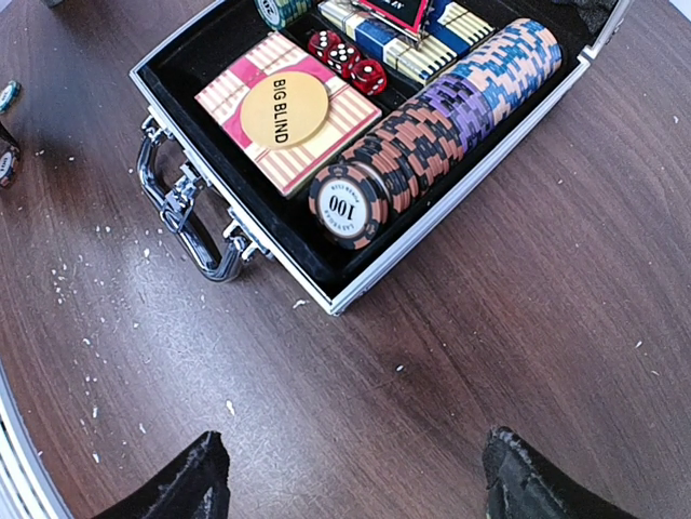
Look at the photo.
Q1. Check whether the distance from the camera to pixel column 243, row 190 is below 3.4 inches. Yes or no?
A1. No

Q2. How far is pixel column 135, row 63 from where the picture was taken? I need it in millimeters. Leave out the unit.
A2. 233

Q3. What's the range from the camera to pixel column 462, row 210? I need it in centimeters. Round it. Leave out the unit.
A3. 19

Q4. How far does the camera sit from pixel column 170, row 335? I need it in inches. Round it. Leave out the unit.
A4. 7

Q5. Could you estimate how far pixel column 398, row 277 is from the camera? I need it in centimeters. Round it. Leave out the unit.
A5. 18

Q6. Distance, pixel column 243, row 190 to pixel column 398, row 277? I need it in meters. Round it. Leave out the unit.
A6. 0.09

